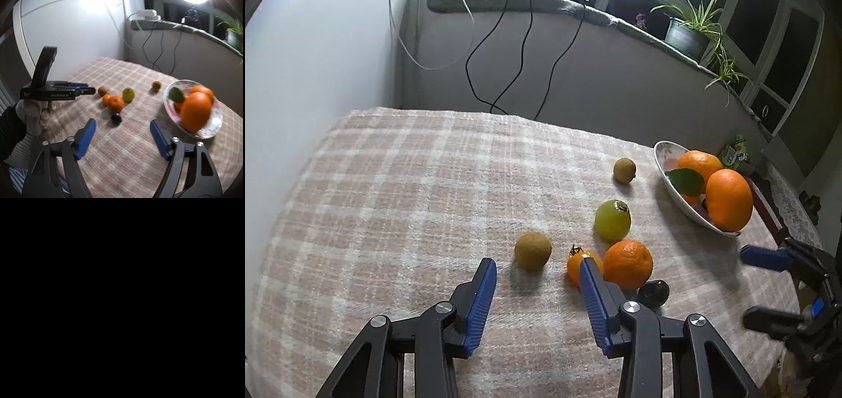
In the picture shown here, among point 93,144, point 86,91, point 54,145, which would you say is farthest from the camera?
point 86,91

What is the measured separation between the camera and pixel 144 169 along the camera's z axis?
12.4 cm

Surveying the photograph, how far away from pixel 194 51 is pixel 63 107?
662 mm

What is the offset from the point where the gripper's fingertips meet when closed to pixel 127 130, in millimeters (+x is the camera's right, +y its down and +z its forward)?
(11, 35, 59)

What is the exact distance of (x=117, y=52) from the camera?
61.9 cm

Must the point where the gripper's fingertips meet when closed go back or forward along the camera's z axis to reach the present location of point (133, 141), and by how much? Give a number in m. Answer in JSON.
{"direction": "forward", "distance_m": 0.040}

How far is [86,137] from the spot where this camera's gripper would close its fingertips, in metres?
0.061

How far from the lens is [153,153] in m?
0.145

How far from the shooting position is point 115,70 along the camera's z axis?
363 millimetres

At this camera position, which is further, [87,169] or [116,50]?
[116,50]

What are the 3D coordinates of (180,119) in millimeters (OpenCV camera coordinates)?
(110, 44, 147)

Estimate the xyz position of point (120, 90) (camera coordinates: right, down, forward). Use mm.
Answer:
(-5, -17, 279)

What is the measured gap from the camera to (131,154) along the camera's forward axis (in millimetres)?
149

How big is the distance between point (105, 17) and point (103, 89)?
0.465 m

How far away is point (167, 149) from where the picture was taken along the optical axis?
0.202 feet

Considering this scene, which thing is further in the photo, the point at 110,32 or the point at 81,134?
the point at 110,32

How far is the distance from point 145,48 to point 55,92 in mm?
593

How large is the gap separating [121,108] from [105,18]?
0.529m

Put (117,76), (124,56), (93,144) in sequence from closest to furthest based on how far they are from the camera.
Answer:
1. (93,144)
2. (117,76)
3. (124,56)

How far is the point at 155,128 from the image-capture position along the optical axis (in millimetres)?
92

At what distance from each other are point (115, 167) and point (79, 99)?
8.48 inches

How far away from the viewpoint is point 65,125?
202mm

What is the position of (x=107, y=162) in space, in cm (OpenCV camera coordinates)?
(-2.7, 12.4, 13.9)

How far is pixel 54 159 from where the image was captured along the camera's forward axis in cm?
5.3

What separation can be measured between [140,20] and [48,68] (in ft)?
1.998

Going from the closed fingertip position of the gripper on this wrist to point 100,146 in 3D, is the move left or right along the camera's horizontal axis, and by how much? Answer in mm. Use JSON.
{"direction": "left", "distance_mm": 45}

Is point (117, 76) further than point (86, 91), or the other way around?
point (117, 76)
